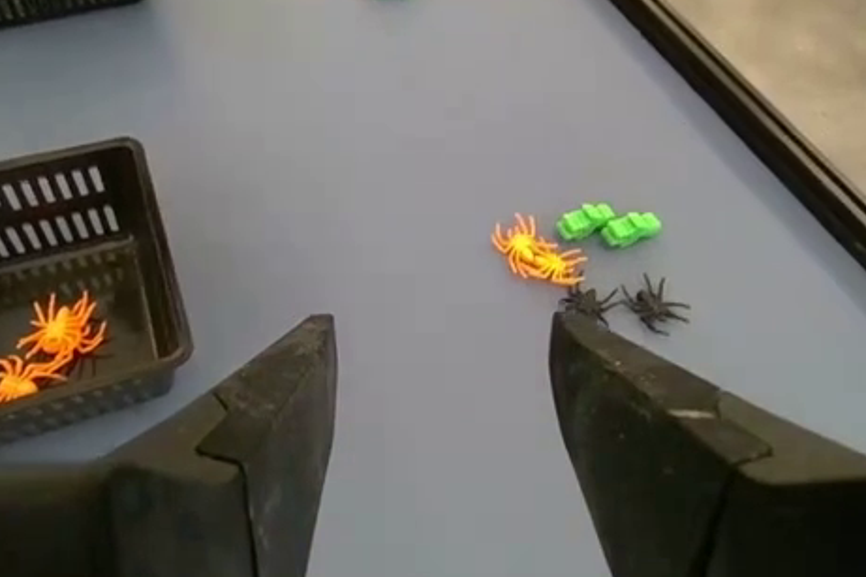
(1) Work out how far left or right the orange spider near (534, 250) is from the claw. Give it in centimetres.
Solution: 6.7 centimetres to the right.
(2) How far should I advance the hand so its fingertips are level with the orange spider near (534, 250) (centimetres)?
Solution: 20.0 centimetres.
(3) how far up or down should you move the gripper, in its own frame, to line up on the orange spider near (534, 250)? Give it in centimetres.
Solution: 5.6 centimetres down.
